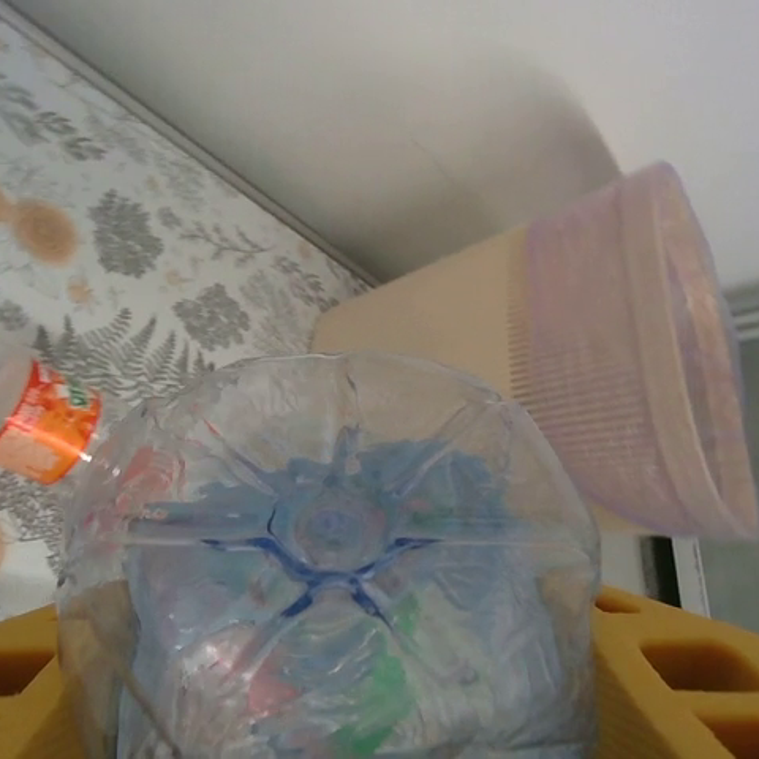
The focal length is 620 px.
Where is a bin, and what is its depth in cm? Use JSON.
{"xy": [622, 348], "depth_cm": 36.1}
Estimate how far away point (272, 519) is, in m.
0.068
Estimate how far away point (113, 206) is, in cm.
43.3
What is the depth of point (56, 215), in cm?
39.7
